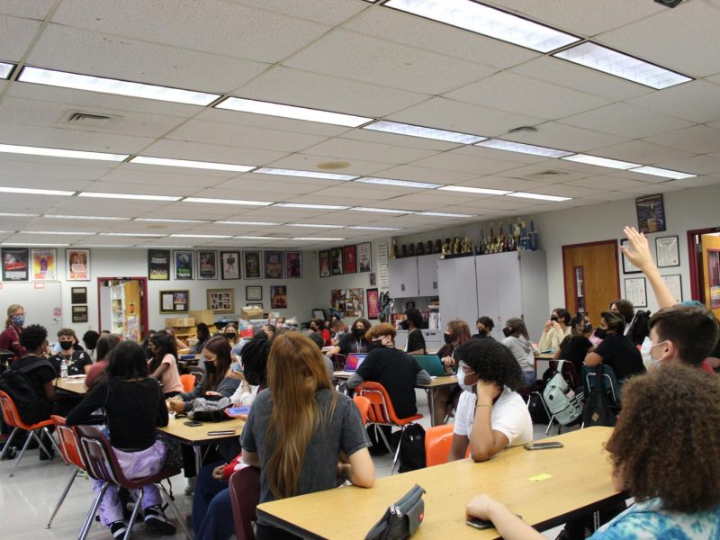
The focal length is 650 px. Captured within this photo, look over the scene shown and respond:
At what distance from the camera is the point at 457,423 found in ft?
10.3

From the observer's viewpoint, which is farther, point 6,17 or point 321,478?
point 6,17

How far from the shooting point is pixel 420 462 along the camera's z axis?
16.7ft

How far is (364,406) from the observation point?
468 centimetres

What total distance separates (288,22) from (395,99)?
4.75ft

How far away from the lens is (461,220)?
11558 millimetres

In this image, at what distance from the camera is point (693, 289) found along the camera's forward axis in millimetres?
8997

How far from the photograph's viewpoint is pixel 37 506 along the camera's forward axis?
5265mm

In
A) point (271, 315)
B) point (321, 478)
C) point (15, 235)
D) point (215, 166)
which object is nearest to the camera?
point (321, 478)

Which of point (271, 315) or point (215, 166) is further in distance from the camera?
point (271, 315)

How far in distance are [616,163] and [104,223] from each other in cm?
753

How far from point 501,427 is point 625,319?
4.58m

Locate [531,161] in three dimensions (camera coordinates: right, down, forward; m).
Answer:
(1.81, -1.15, 6.86)

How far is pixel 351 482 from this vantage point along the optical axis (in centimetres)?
254

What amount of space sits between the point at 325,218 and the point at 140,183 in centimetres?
382

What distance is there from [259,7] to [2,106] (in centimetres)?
235

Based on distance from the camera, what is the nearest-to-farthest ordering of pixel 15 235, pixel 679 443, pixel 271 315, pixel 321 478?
pixel 679 443 → pixel 321 478 → pixel 15 235 → pixel 271 315

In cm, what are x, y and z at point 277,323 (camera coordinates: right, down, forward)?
(-165, 107, 1313)

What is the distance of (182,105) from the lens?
4617 mm

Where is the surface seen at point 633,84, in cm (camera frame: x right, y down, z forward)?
(190, -130, 450)

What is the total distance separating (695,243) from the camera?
29.6 feet

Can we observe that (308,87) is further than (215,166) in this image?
No

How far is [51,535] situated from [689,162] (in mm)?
7090
